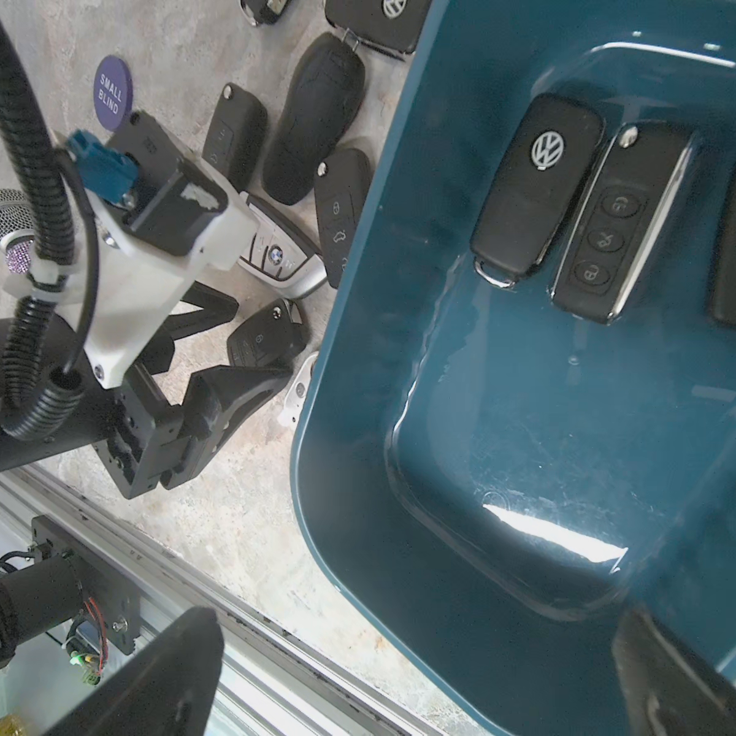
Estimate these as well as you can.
Prompt: Would a left-to-right scan of this photo reach the purple round disc before the black car key near (637, 177)?
Response: yes

Prompt: Someone ordered these by distance from the lens, farthest first: the black flip key near (343, 172), then the purple round disc. Is that correct or wrong?
Response: wrong

Prompt: Of the black flip key near (343, 172) or the purple round disc, which would a left-moving sweep hit last?
Response: the purple round disc

Prompt: If this photo were mirrored horizontally, which would appear on the left, the black car key near (637, 177) or the black flip key near (343, 172)?
Response: the black car key

Prompt: With two side-by-side cameras at this spot, which would have the bigger pixel offset between views: the black flip key near (343, 172) or the purple round disc?
Response: the black flip key

